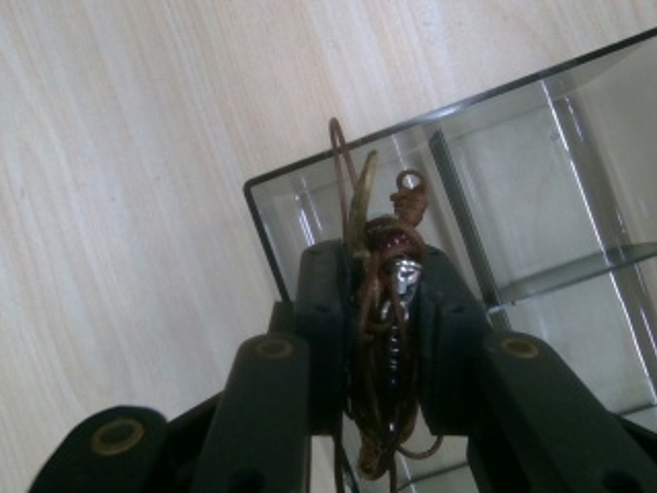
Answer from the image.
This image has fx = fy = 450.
### How much distance separates the camera from the spot at (393, 329) in cm?
8.6

### Which lies at a shorter distance from the camera: the spot at (315, 272) or the spot at (604, 210)?
spot at (315, 272)

### Distance of the spot at (179, 337) from the lens in cm?
17.7

### Guess how far the spot at (13, 99) is from the lens. Answer in cm.
17.6

### So is the spot at (317, 473) further from the camera than 10 centimeters, would you say? Answer yes or no.
yes

